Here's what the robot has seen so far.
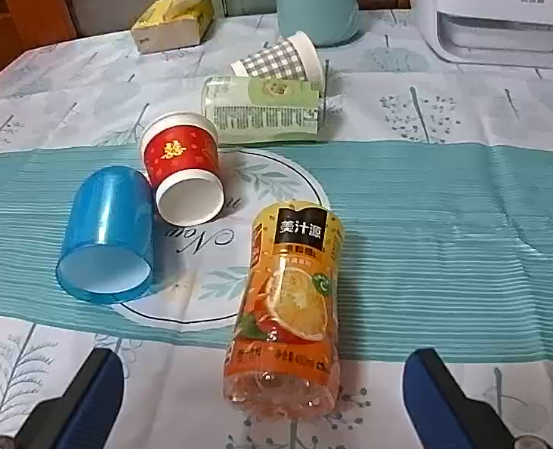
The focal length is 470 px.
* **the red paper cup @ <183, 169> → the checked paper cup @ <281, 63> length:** 18.1 centimeters
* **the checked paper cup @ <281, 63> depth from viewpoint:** 45.2 centimeters
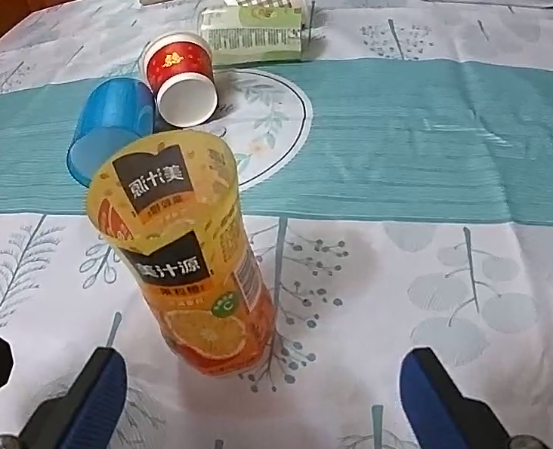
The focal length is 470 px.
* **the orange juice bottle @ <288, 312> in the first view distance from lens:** 23.9 centimeters
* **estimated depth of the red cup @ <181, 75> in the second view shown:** 37.6 centimeters
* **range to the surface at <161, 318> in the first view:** 31.6 centimeters
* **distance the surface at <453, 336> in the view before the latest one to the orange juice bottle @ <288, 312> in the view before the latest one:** 11.9 centimeters
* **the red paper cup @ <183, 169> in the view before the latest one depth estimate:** 34.3 centimeters
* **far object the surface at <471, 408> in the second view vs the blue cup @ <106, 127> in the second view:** the blue cup @ <106, 127> in the second view
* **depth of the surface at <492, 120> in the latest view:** 37.1 centimeters
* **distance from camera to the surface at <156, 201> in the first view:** 35.3 centimeters
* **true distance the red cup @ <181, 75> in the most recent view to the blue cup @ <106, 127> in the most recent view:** 8.5 centimeters
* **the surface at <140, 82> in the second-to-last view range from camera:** 58.3 centimeters
